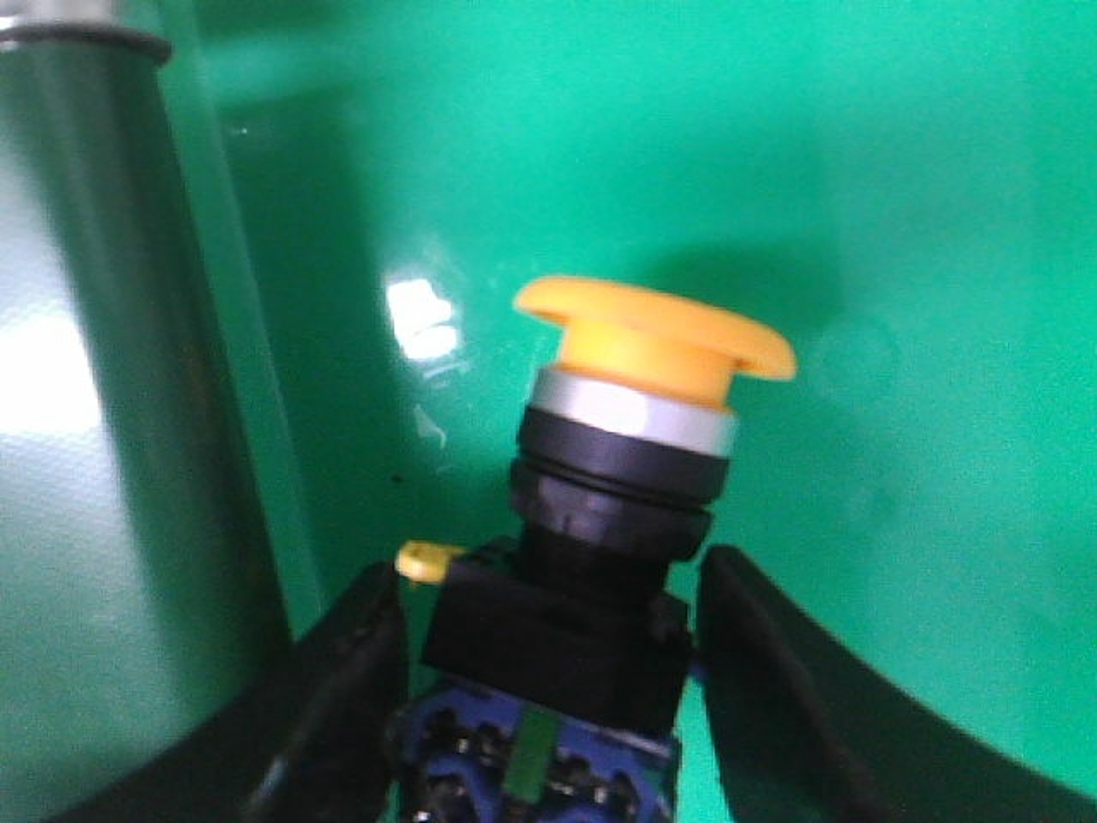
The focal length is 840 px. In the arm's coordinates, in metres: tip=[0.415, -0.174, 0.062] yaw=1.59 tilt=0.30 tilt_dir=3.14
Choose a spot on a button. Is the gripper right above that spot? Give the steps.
Button: at (659, 347)
Going straight down, the gripper lands at: (560, 621)
Error right in the picture ~ 0.013 m
Error up in the picture ~ 0.038 m
Picture right, in the arm's axes = (cos(yaw), sin(yaw)) = (cos(1.59), sin(1.59)) = (-0.019, 1.000)
Picture up, in the arm's axes = (-sin(yaw), cos(yaw)) = (-1.000, -0.019)
Move = error right * picture right + error up * picture up = 0.013 * (-0.019, 1.000) + 0.038 * (-1.000, -0.019) = (-0.038, 0.012) m
New position = tip + move = (0.415, -0.174) + (-0.038, 0.012) = (0.377, -0.162) m
Length of the move = sqrt((-0.038)**2 + 0.012**2) = 0.040 m
Lined up (within 0.02 m)? 0.040 >= 0.02, so no
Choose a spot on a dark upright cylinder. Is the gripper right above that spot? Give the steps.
Dark upright cylinder: at (103, 343)
Going straight down, the gripper lands at: (560, 621)
Error right in the picture ~ -0.053 m
Error up in the picture ~ 0.040 m
Picture right, in the arm's axes = (cos(yaw), sin(yaw)) = (cos(1.59), sin(1.59)) = (-0.019, 1.000)
Picture up, in the arm's axes = (-sin(yaw), cos(yaw)) = (-1.000, -0.019)
Move = error right * picture right + error up * picture up = -0.053 * (-0.019, 1.000) + 0.040 * (-1.000, -0.019) = (-0.039, -0.054) m
New position = tip + move = (0.415, -0.174) + (-0.039, -0.054) = (0.376, -0.228) m
Length of the move = sqrt((-0.039)**2 + (-0.054)**2) = 0.067 m
Lined up (within 0.02 m)? 0.067 >= 0.02, so no
